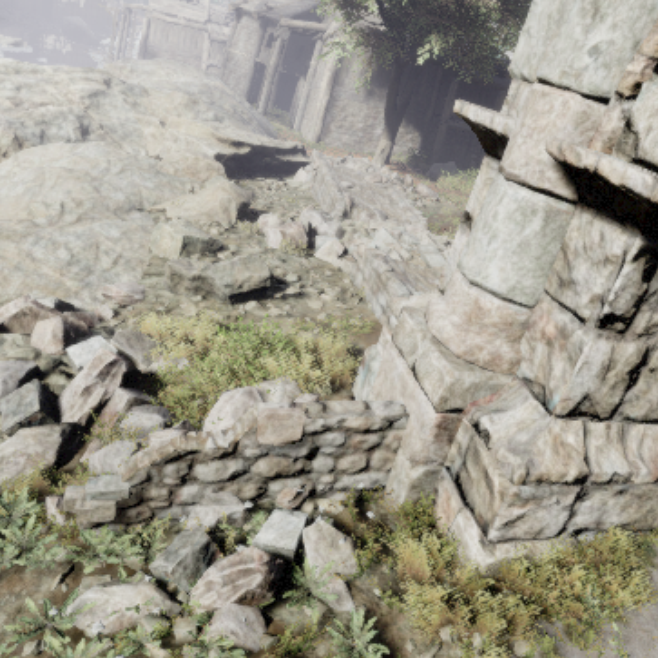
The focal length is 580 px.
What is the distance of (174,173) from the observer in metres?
12.8

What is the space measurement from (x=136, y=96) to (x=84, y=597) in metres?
16.6

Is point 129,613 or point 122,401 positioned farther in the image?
point 122,401

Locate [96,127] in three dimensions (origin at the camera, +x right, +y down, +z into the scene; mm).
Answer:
(-5595, -5037, 14955)

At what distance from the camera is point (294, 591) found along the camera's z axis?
3545 millimetres

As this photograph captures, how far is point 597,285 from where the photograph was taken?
322 cm

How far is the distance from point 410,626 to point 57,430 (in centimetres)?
318

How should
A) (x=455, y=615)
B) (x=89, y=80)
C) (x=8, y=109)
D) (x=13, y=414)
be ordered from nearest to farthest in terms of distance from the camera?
1. (x=455, y=615)
2. (x=13, y=414)
3. (x=8, y=109)
4. (x=89, y=80)

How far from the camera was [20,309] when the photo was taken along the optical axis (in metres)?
6.38

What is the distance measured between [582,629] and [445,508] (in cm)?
110

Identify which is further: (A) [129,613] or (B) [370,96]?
(B) [370,96]

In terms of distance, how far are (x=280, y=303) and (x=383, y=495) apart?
143 inches

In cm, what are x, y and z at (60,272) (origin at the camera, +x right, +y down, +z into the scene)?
(-319, -72, 756)

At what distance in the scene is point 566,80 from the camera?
10.5ft

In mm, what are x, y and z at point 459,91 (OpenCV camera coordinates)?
(6363, -11470, 26553)

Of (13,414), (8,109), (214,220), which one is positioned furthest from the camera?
(8,109)

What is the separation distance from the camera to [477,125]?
4.24 m

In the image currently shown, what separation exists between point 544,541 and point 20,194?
9.81 metres

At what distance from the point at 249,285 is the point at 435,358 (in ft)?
12.5

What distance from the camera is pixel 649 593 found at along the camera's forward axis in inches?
136

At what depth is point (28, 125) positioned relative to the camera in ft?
43.9

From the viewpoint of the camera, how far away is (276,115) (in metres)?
35.9
